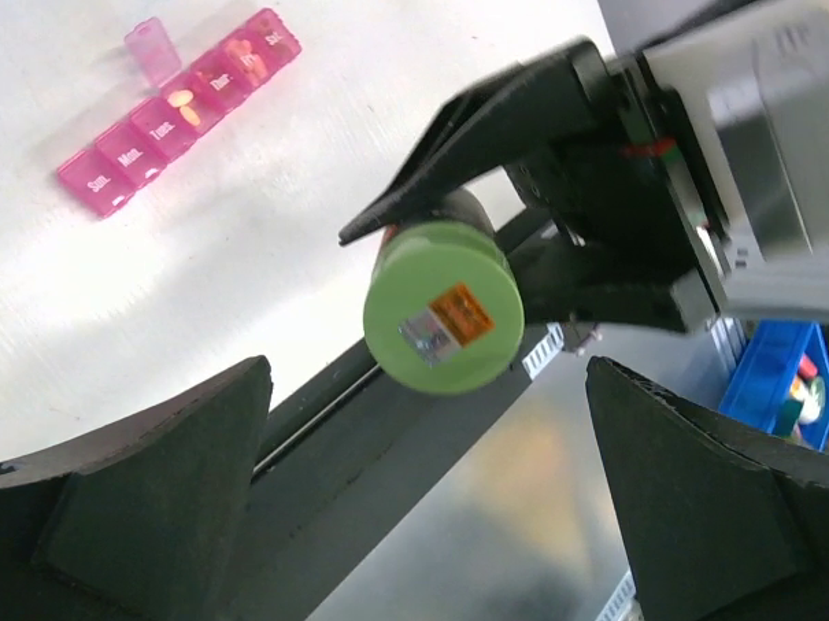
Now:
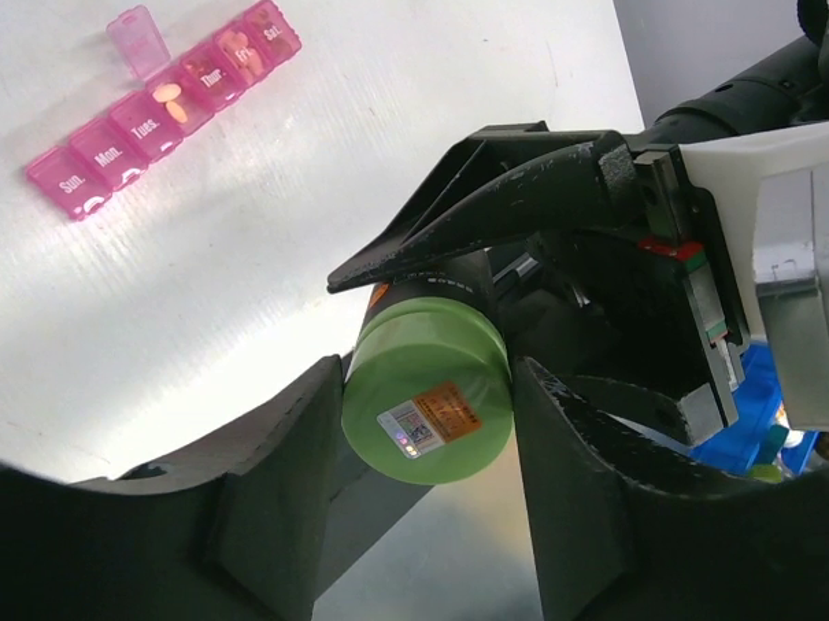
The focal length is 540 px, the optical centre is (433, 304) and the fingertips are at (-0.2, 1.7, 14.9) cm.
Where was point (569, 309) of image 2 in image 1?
[565, 245]
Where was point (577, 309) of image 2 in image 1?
[573, 245]
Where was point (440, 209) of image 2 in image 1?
[437, 148]
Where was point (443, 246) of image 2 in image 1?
[442, 179]
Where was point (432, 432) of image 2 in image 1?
[449, 337]
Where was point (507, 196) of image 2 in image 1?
[496, 119]
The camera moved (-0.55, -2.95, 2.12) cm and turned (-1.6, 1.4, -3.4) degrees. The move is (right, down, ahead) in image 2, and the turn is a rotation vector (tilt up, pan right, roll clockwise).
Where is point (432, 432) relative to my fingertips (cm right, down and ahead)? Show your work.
Match in image 1: (449, 337)
Lens distortion: small
With the camera's turn undone = (449, 337) rotated by (1.6, -1.4, 3.4) degrees = (434, 322)
Shift in y = 322 - 432 = -110 px
Pixels from centre = 322 - 304 = 18 px
Depth = (focal length * move down - pixels from centre * move ahead) / shift = (540 * (-2.95) - 18 * 2.12) / (-110) = (-1593 - 38.16) / (-110) = -1631.16 / (-110) = 14.8 cm
Right of the camera = (x - centre x) * depth / focal length = (432 - 433) * 14.8 / 540 = 0.0 cm
Down from the camera = (y - centre y) * depth / focal length = (432 - 304) * 14.8 / 540 = 3.5 cm
From the fingertips = (right, down, depth) - fingertips = (0.0, 3.5, 14.8) - (-0.2, 1.7, 14.9) = (0.2, 1.8, -0.1) cm
Between the fingers? maybe
